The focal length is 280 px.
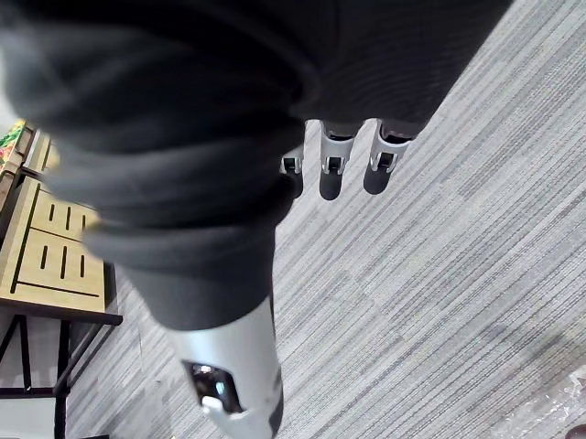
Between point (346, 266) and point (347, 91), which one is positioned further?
point (346, 266)

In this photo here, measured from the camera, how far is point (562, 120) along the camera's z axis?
1.781 ft

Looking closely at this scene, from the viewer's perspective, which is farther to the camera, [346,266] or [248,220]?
[346,266]

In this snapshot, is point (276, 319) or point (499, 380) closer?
point (499, 380)

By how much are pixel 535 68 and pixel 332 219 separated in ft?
1.857

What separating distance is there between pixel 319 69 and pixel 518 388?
66.4 centimetres

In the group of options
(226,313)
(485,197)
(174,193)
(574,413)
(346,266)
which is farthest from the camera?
(346,266)

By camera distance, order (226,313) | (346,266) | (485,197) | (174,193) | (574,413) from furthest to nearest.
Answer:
(346,266) > (485,197) > (574,413) > (226,313) > (174,193)

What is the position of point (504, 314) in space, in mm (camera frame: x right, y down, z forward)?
(415, 160, 524)

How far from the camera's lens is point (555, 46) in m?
0.579

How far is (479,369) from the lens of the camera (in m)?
0.525

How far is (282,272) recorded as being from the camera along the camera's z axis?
875mm

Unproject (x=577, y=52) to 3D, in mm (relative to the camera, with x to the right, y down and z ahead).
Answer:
(609, -372, 552)

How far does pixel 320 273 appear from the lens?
0.788 m

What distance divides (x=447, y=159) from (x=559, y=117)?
8.30 inches

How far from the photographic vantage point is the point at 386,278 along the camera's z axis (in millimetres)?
672

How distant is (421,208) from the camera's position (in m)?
0.665

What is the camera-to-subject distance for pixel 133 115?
0.158 feet

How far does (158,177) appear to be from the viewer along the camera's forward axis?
5.3 centimetres

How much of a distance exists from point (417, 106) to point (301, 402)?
2.649ft

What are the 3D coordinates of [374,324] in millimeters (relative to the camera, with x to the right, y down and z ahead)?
(214, 225, 662)

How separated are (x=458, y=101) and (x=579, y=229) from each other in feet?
1.260

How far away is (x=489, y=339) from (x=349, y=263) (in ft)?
1.079
